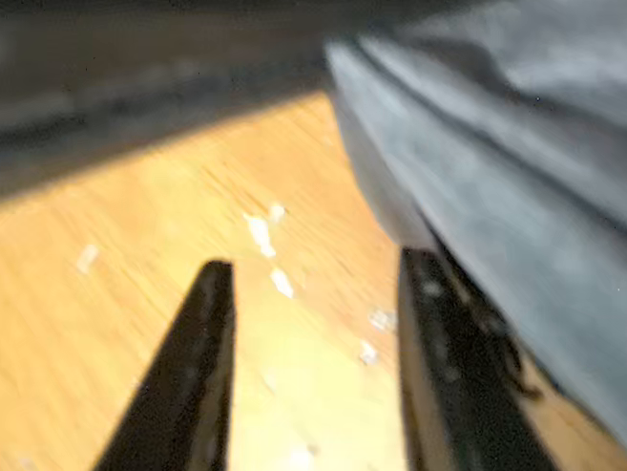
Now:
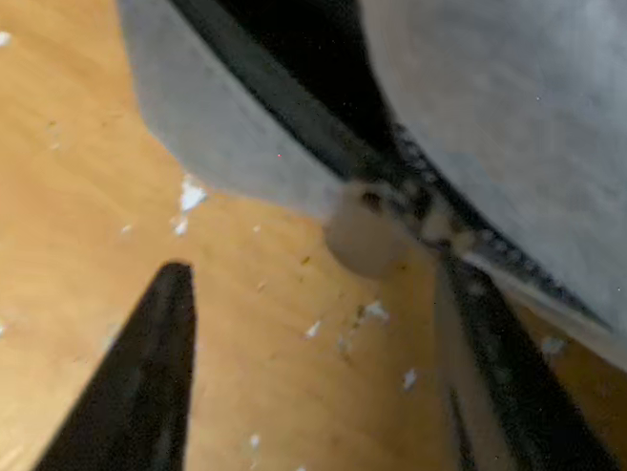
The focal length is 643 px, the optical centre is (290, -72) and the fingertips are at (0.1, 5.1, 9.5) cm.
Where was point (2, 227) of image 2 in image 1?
[290, 206]
